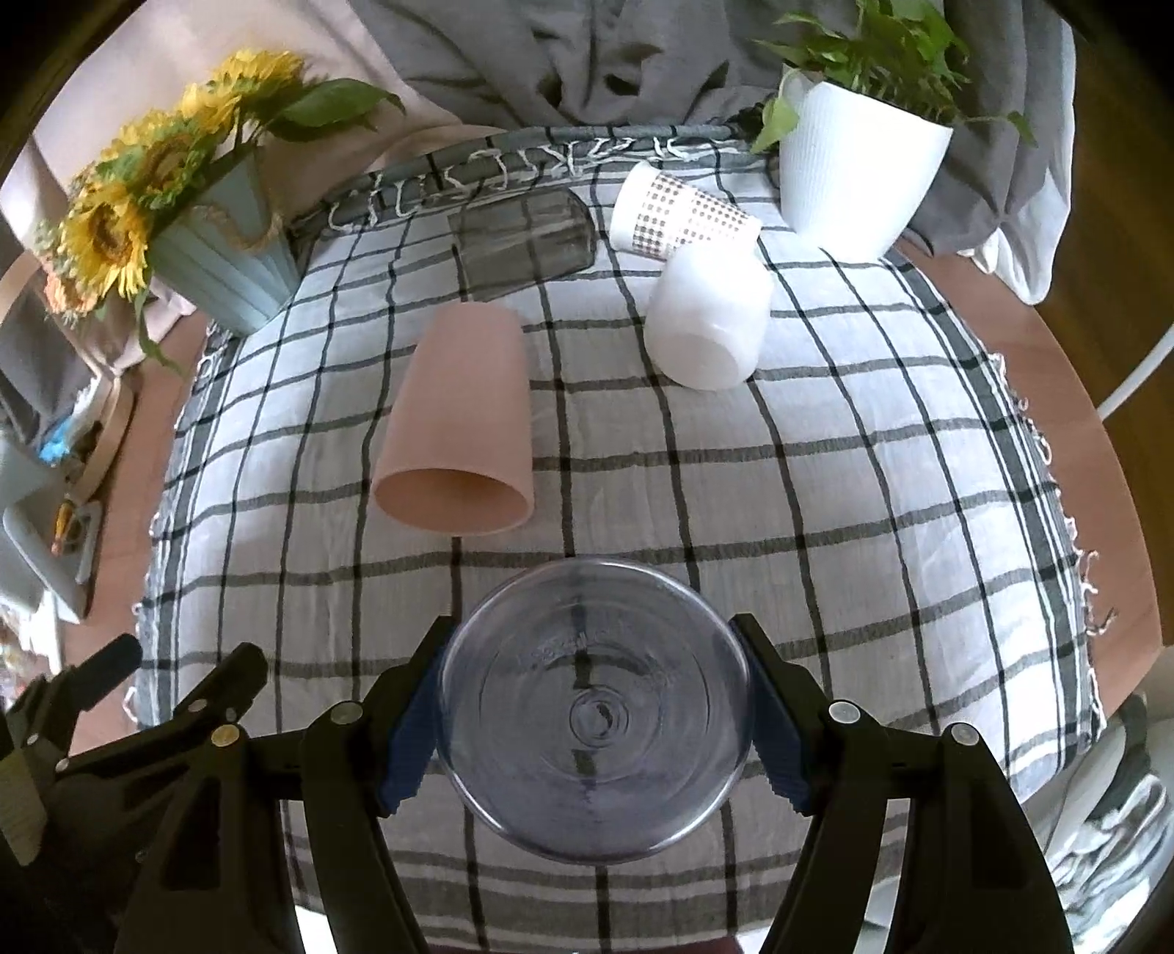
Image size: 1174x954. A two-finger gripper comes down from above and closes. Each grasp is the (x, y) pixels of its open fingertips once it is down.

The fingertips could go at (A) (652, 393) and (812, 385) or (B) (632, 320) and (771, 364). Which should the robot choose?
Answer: B

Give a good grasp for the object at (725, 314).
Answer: [[632, 301], [783, 340]]

